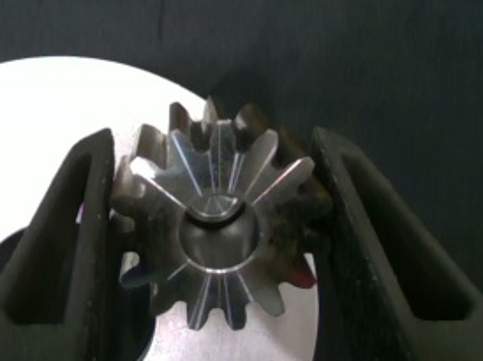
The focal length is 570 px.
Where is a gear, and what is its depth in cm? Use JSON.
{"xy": [217, 208], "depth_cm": 10.4}
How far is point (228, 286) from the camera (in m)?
0.106
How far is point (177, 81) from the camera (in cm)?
15.4
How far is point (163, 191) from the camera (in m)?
0.104
